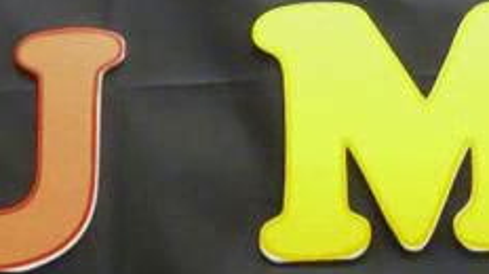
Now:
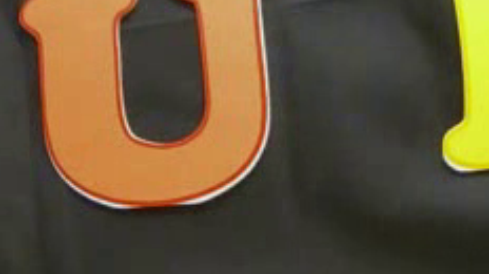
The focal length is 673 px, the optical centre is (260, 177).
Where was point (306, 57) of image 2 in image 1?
[138, 140]
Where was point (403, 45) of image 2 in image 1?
[232, 137]
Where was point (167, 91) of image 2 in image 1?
[0, 159]
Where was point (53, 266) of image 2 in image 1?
out of view
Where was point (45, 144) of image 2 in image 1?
out of view
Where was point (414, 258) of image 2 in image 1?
out of view
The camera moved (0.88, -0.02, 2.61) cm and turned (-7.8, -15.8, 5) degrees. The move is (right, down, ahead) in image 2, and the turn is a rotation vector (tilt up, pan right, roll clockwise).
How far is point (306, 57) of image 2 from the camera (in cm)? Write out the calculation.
Match in image 1: (138, 140)
Lens distortion: too large to triangulate
Depth by eye: about 66.4 cm
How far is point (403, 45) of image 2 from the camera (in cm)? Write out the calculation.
Match in image 1: (232, 137)
Lens distortion: too large to triangulate
Depth by eye: about 63.4 cm
